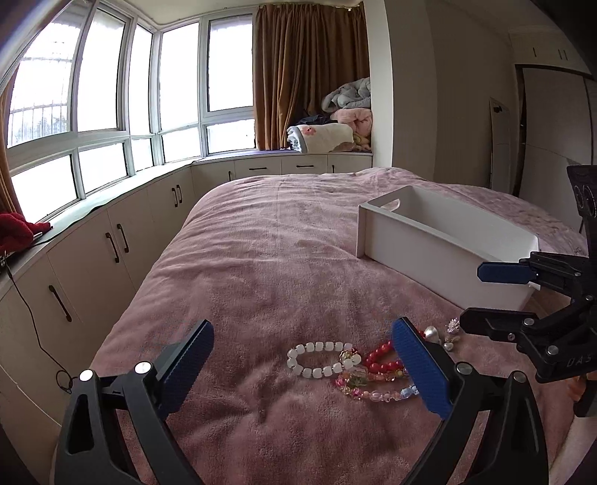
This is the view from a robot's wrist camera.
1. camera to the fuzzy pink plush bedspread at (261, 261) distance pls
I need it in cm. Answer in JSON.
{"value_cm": 35.7}
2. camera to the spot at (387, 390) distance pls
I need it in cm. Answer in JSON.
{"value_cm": 18.4}
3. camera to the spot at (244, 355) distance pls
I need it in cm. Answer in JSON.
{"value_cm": 22.1}
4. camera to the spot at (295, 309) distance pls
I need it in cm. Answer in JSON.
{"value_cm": 27.8}
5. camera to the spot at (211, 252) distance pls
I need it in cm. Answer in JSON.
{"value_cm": 38.5}
